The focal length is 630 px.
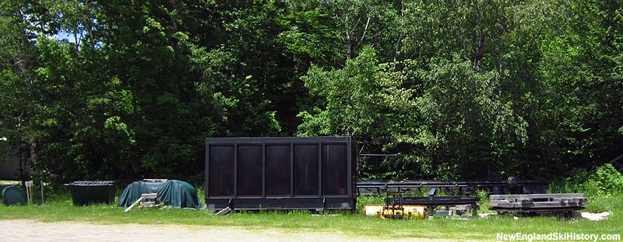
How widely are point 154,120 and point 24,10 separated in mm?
7425

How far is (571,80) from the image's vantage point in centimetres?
2823

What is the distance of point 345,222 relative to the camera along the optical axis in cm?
1619

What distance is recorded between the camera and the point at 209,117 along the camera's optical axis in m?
31.1

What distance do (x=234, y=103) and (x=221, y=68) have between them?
2.60 meters

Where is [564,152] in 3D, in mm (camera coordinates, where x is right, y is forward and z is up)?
(11676, 29156, -1435)

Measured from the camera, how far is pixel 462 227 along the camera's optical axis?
1487 cm

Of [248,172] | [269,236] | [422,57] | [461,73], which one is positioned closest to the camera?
[269,236]

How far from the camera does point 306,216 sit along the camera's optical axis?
58.5 feet

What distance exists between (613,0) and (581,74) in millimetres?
3615

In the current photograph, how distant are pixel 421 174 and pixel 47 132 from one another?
635 inches

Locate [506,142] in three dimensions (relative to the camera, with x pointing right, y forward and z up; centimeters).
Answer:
(794, 2577, -86)

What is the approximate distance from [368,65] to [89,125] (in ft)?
39.6

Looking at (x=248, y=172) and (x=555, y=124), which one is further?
(x=555, y=124)

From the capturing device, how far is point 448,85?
2439 cm

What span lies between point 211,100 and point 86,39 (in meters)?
6.33

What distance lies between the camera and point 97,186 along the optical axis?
21938mm

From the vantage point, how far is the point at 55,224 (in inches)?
666

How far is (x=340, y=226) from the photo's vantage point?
50.2 feet

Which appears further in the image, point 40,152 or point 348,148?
point 40,152

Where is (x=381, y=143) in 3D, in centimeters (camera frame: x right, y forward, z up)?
(319, 2898, -103)

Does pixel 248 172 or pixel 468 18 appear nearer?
pixel 248 172

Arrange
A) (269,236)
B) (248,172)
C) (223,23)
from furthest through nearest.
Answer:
(223,23), (248,172), (269,236)
